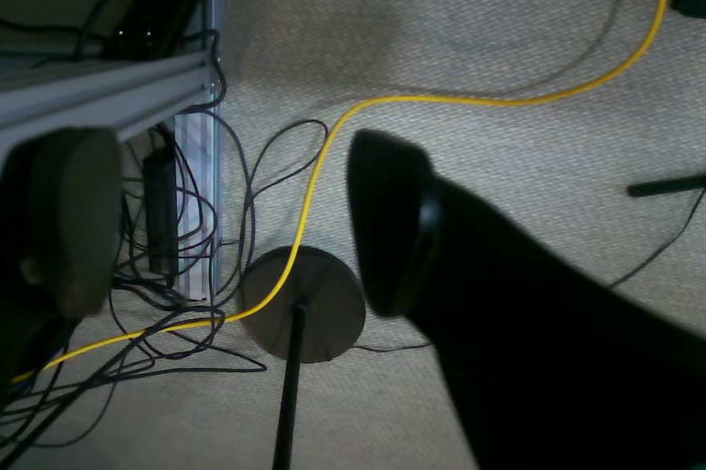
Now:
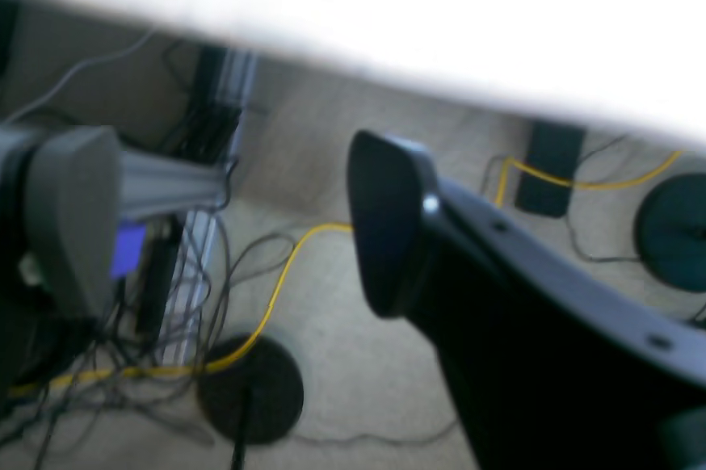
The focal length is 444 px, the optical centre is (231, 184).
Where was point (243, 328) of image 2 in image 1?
[279, 241]
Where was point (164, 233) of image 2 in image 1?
[157, 147]
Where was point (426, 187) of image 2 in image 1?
on the gripper
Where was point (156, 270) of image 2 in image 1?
[154, 195]
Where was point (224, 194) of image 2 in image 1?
[216, 82]
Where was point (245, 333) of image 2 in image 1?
[282, 249]
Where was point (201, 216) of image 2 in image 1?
[193, 117]
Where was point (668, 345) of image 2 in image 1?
on the gripper
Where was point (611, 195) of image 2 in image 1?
out of view
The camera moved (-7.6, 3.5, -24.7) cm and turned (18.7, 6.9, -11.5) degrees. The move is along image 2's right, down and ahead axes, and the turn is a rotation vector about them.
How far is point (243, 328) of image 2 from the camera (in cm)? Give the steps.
In image 1: (279, 241)
Lens distortion: small
Without the rotation = (279, 241) rotated by (-18.7, -6.9, 11.5) degrees = (198, 403)
Disparity in y = 403 − 328 = 75 px
Pixels from centre = 403 − 184 = 219 px
Depth = (focal length × move down − pixels from centre × move ahead) / disparity = (444 × 3.5 − 219 × (-24.7)) / 75 = (1554 − (-5409.3)) / 75 = 6963.3 / 75 = 92.8 cm
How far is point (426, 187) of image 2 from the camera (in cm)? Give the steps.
In image 1: it moves with the camera, so can't triangulate
Depth ≈ 7.4 cm
